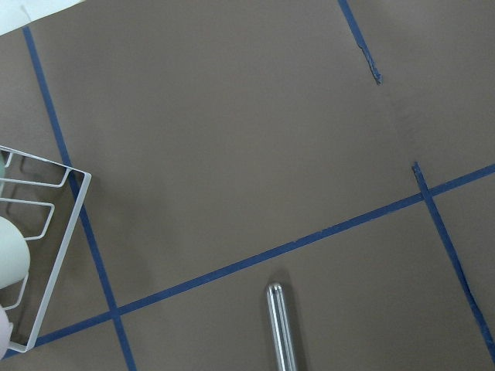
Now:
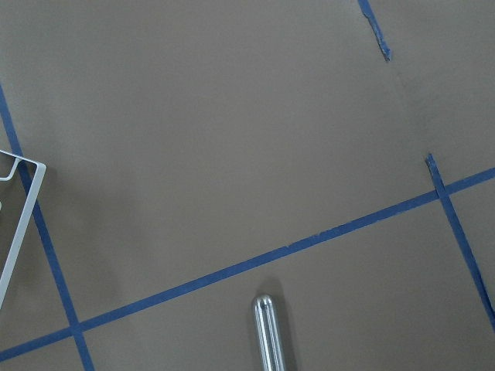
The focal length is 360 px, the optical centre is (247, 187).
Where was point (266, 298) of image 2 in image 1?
[276, 285]
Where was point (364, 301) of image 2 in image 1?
[361, 288]
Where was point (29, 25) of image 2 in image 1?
[77, 57]
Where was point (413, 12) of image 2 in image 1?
[399, 43]
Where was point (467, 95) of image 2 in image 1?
[446, 112]
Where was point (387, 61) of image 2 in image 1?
[378, 84]
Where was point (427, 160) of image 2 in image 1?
[413, 167]
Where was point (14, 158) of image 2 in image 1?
[65, 169]
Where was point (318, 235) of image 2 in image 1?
[320, 232]
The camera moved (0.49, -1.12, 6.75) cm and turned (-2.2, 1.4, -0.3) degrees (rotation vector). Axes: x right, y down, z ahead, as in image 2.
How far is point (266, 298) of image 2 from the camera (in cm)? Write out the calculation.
In image 1: (276, 285)
Lens distortion: small
Corrected for the turn = (276, 285) rotated by (2.2, -1.4, 0.3) degrees = (266, 270)
Parallax in y = 270 − 298 = -28 px
Pixels from centre = 270 − 187 = 83 px
Depth = (focal length × move down − pixels from centre × move ahead) / parallax = (360 × (-1.12) − 83 × 6.75) / (-28) = (-403.2 − 560.25) / (-28) = -963.45 / (-28) = 34.4 cm
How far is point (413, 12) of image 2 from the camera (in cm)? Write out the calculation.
In image 1: (399, 43)
Lens distortion: small
Corrected for the turn = (399, 43) rotated by (2.2, -1.4, 0.3) degrees = (392, 29)
Parallax in x = 392 − 413 = -21 px
Pixels from centre = 392 − 247 = 145 px
Depth = (focal length × move right − pixels from centre × move ahead) / parallax = (360 × 0.49 − 145 × 6.75) / (-21) = (176.4 − 978.75) / (-21) = -802.35 / (-21) = 38.2 cm
